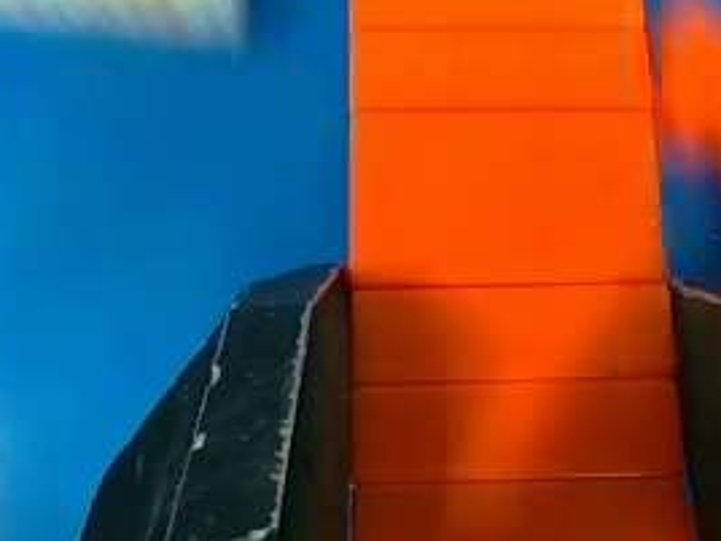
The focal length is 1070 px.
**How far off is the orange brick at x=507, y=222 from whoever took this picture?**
About 0.106 m

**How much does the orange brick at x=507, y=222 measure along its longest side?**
About 0.031 m

